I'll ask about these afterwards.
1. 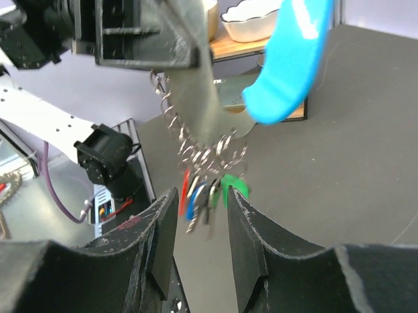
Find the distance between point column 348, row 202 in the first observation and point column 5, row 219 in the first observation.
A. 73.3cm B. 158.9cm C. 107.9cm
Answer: A
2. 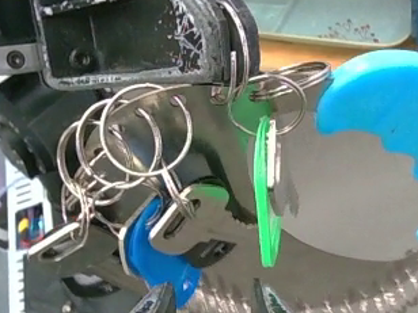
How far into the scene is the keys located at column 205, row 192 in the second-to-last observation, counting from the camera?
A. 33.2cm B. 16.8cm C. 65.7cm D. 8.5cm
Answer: B
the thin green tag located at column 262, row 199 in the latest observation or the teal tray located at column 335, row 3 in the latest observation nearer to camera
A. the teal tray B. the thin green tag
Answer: B
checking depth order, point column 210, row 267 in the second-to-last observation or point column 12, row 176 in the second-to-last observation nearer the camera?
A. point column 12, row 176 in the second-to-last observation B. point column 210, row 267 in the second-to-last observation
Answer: B
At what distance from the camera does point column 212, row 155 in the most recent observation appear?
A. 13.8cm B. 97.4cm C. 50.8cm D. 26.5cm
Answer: A
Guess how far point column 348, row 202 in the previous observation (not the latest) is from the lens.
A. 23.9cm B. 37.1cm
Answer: B
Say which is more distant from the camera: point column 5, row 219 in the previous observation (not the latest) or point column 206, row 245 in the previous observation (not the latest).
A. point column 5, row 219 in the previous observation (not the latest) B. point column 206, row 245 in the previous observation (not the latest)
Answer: A
